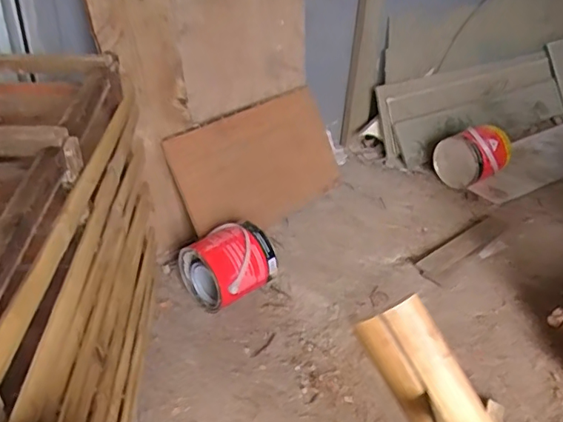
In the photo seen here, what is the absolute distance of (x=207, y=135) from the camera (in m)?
1.26

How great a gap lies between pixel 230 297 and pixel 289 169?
41.8cm

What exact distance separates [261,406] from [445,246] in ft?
2.06

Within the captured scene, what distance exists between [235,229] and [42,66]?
0.51 metres

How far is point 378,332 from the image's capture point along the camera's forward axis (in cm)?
50.7

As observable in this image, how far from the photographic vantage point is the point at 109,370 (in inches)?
26.92

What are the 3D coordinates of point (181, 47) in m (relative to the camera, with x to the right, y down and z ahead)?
(-0.222, -0.364, 1.169)

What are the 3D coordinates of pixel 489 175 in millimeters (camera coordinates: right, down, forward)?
(597, -103, 1506)

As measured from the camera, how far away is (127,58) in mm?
1054

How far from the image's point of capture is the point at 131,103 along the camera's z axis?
92.7cm

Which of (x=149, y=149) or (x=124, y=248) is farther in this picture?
(x=149, y=149)

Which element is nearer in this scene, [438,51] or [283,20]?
[283,20]

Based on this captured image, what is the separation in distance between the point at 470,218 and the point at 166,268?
81.4 cm

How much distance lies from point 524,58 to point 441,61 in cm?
44.0

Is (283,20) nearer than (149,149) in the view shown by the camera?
No

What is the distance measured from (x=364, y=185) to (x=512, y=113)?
66.0 centimetres

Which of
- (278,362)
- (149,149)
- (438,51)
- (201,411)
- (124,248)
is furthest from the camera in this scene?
(438,51)

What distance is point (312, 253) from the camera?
1.26 meters

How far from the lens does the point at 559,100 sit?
2.03 metres

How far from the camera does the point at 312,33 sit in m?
1.47

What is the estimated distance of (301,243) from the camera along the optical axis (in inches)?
50.91

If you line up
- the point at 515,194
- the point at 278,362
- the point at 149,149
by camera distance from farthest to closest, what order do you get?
the point at 515,194 → the point at 149,149 → the point at 278,362

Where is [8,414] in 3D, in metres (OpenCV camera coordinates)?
(-0.216, 0.161, 0.416)
